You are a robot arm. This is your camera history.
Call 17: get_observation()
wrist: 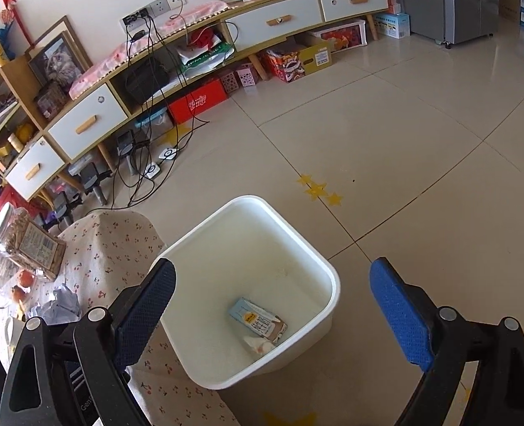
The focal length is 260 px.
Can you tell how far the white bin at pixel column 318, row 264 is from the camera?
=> about 30 centimeters
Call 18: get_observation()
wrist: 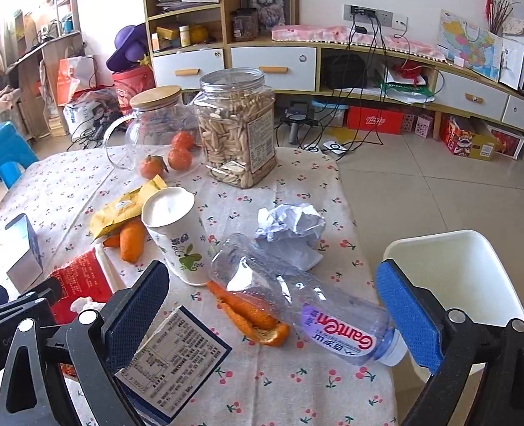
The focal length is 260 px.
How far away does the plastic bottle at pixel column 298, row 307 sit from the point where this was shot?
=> about 18 centimeters
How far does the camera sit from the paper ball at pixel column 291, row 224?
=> about 21 centimeters
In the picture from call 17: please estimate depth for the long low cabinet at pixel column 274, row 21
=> about 90 centimeters
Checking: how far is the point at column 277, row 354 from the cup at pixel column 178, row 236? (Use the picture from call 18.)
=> about 13 centimeters
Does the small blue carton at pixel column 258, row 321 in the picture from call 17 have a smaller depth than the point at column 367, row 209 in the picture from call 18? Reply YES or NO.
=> YES
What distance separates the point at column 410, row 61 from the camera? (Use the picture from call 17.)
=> about 94 centimeters
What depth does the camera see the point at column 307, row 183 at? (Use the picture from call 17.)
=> about 71 centimeters
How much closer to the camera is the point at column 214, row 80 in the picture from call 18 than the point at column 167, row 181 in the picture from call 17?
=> 63 centimeters
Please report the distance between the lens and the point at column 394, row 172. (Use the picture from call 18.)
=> about 88 centimeters
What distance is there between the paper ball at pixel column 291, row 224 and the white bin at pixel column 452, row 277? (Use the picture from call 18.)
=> about 40 centimeters
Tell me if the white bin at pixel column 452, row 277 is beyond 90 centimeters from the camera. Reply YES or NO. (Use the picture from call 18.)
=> NO
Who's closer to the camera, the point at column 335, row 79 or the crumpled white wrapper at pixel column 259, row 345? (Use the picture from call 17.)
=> the crumpled white wrapper at pixel column 259, row 345
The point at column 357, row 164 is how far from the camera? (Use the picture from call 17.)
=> about 70 centimeters
